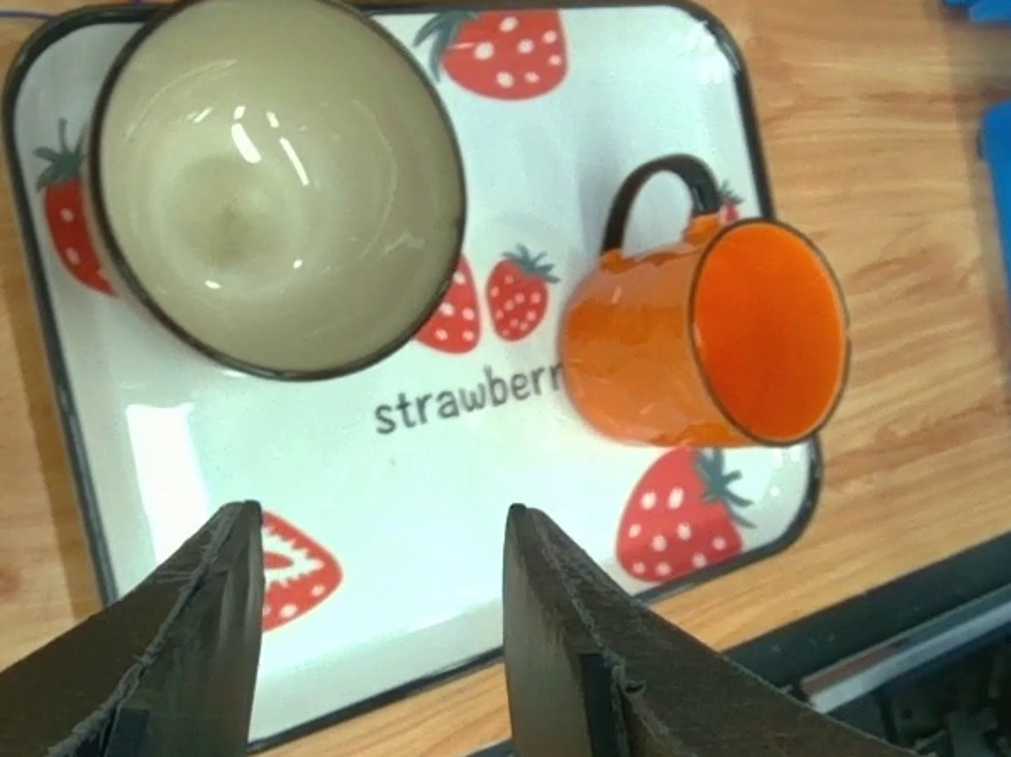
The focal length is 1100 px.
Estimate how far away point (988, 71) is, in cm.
66.2
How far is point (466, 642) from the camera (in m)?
0.445
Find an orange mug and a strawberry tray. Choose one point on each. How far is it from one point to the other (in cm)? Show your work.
Orange mug: at (647, 370), depth: about 43.1 cm
Strawberry tray: at (383, 458), depth: about 43.5 cm
Gap across the image: about 10.9 cm
Depth gap = 43.5 - 43.1 = 0.4 cm
Straight-line distance = sqrt(gap across the image^2 + depth gap^2) = sqrt(10.9^2 + 0.4^2) = 10.9 cm
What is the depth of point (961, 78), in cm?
64.8
